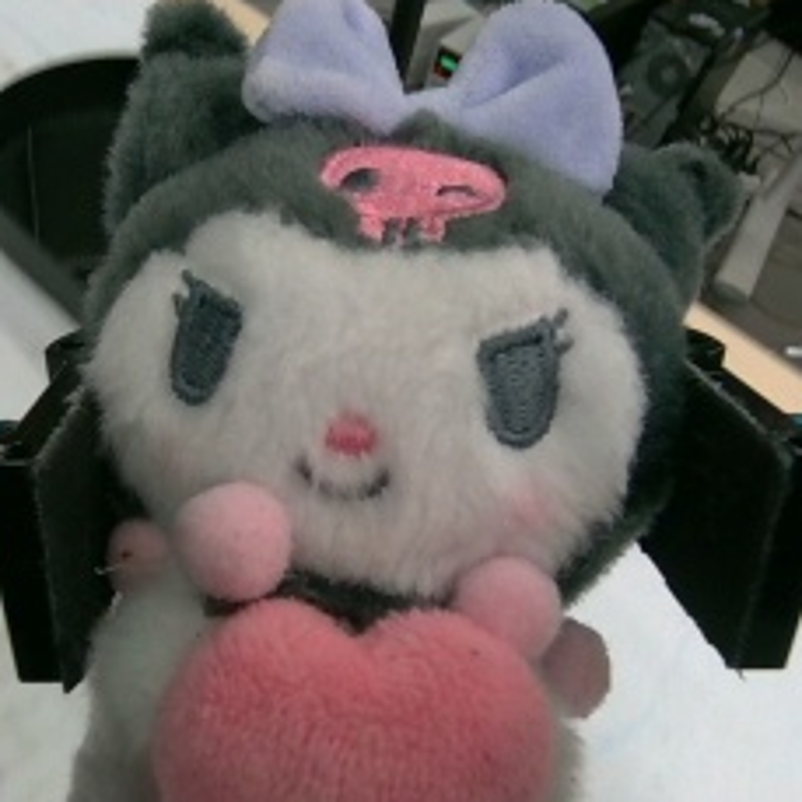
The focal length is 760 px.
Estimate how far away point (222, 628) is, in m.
0.07
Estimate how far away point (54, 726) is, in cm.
21.4
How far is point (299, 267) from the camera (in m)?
0.08
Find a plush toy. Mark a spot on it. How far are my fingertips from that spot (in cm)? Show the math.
Where the fingertips would meet: at (373, 471), depth ≈ 11.2 cm
Plush toy: at (393, 281), depth ≈ 7.7 cm
Forward = object depth − fingertip depth = 7.7 − 11.2 = -3.5 cm
Right of the fingertips ≈ -0.1 cm
Down from the fingertips ≈ -2.2 cm
Total distance = √(forward² + right² + down²) = √((-3.5)² + (-0.1)² + (-2.2)²) = 4.1 cm
